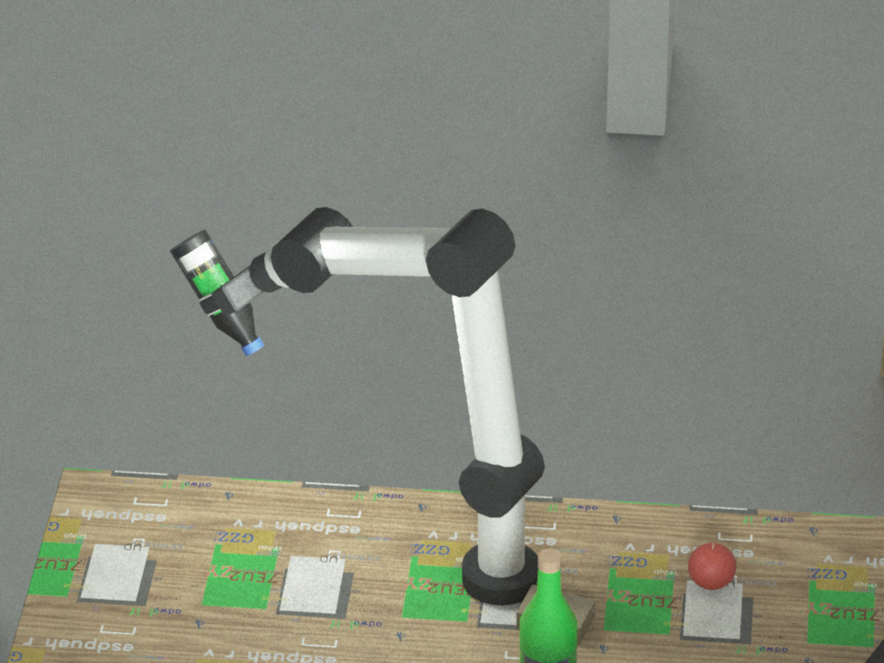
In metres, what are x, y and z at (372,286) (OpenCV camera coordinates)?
(-0.128, -0.082, 6.938)

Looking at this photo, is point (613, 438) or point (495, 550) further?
point (613, 438)

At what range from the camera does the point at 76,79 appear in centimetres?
750.5

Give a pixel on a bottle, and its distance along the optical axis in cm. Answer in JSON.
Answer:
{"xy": [209, 278], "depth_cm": 525.5}

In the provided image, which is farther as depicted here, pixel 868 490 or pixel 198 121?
pixel 198 121

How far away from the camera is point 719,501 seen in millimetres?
6435

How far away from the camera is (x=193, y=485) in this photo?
546.7 centimetres

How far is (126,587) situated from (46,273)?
1778mm

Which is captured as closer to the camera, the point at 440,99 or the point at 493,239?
the point at 493,239

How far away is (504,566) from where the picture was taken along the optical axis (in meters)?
5.233

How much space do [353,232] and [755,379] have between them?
1785 mm

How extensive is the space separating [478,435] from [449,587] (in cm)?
27.9

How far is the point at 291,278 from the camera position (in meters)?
5.127

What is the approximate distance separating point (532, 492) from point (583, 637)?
127.5cm

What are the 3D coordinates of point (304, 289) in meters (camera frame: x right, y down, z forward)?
(-0.187, -0.057, 5.124)

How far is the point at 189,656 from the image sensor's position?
5.168 metres

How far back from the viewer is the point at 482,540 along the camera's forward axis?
5.223 m

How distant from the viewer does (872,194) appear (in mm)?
7173
